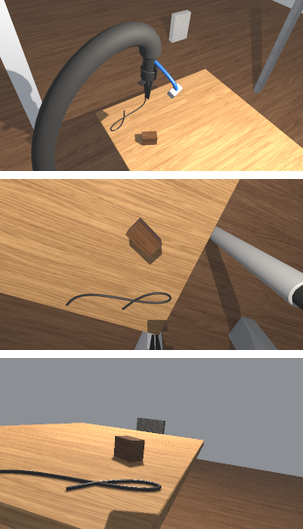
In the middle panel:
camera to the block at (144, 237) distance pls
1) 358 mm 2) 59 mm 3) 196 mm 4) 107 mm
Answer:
1) 358 mm
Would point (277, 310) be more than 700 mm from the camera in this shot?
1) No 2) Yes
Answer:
2) Yes
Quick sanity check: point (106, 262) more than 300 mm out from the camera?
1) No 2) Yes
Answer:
2) Yes
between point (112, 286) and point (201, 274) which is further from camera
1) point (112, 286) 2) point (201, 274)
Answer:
2) point (201, 274)
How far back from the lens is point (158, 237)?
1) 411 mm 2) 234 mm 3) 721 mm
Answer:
1) 411 mm
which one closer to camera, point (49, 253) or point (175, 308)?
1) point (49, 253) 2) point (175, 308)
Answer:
1) point (49, 253)
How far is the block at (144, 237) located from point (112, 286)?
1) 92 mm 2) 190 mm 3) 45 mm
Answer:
2) 190 mm
